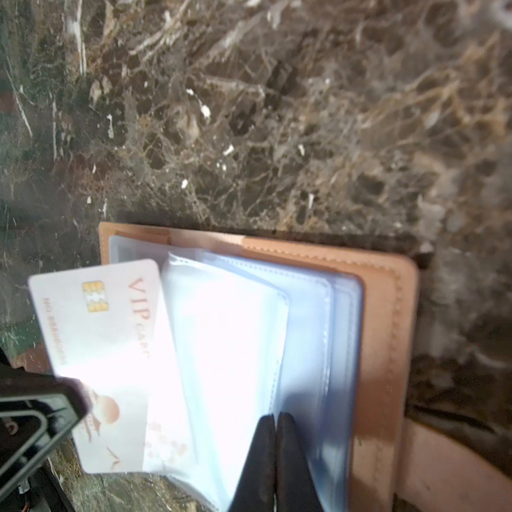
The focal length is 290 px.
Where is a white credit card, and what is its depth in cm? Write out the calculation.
Pixel: (98, 306)
Edge pixels: (92, 267), (131, 471)
Size in the image = √((131 − 92)² + (471 − 267)²) = 208 px
True size ≈ 8.7 cm
Distance from the camera = focal length × true size ÷ size in the image = 290 × 8.7 ÷ 208 = 12.1 cm
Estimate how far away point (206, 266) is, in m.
0.11
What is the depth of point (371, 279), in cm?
7.5
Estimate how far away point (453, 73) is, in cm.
6.4
